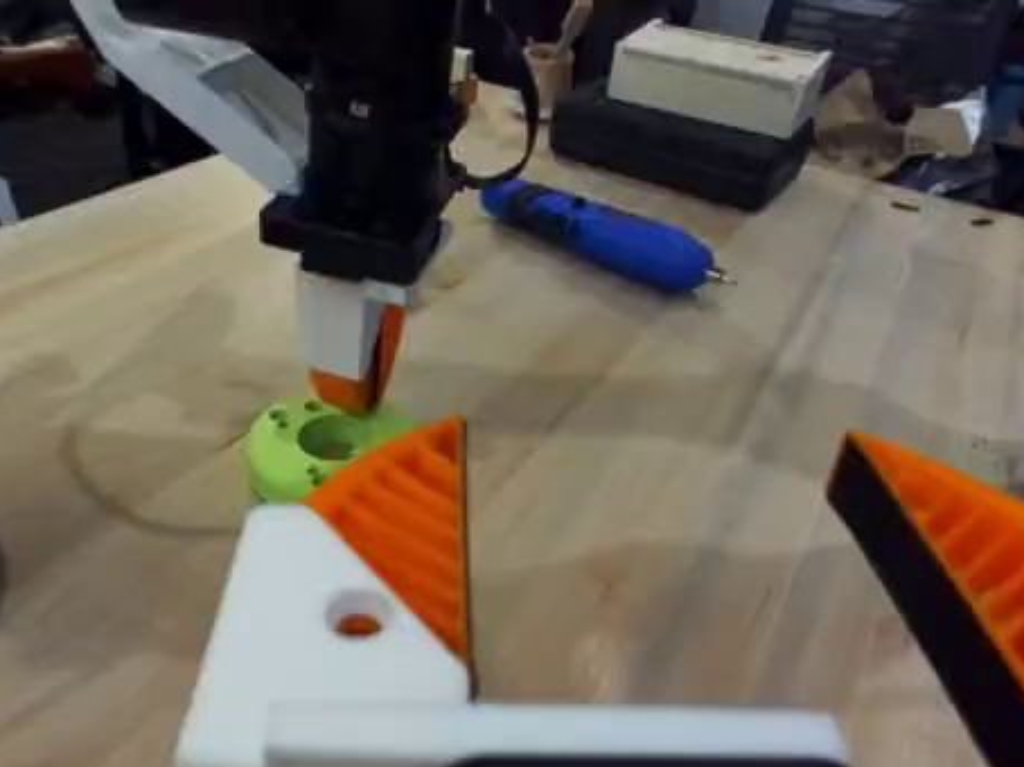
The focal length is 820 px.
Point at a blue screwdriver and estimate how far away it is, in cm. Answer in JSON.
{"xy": [650, 251], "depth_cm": 60.9}
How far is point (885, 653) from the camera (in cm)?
36.5
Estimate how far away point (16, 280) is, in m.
0.561
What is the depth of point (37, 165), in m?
2.954
